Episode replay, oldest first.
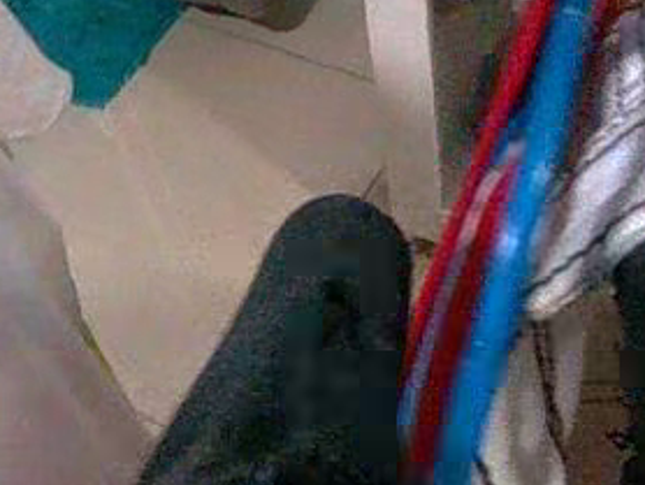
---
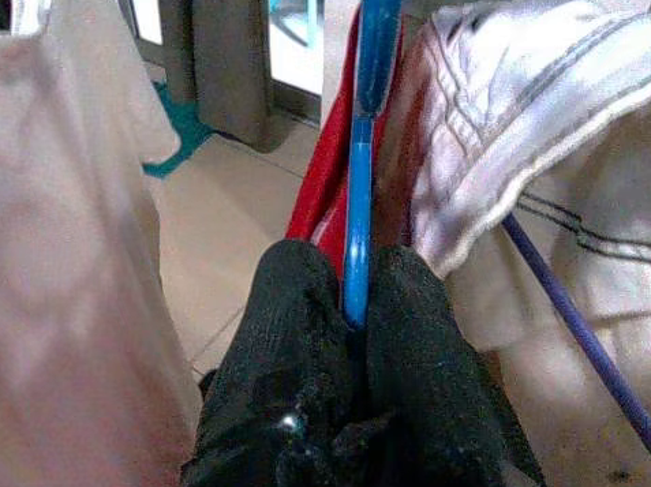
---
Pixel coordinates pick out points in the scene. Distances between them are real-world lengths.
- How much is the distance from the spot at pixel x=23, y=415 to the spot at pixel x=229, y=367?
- 23.2 centimeters.
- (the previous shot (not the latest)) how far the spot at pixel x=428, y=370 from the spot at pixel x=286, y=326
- 1.9 centimeters.
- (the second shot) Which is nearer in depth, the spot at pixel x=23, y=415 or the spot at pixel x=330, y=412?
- The spot at pixel x=330, y=412.
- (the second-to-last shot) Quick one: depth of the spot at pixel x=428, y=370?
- 8.6 centimeters.
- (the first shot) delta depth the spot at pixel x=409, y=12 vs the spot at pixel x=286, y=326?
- 69.4 centimeters.
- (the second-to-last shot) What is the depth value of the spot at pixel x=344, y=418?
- 6.9 centimeters.
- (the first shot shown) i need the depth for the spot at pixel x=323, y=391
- 7.0 centimeters.
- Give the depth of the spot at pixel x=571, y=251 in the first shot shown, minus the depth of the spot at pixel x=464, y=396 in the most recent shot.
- 2.3 centimeters.
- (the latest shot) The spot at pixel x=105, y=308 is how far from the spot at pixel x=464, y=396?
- 32.2 centimeters.
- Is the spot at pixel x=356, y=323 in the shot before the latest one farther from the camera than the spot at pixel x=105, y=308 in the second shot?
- No.
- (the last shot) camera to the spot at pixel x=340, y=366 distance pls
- 7.2 centimeters.
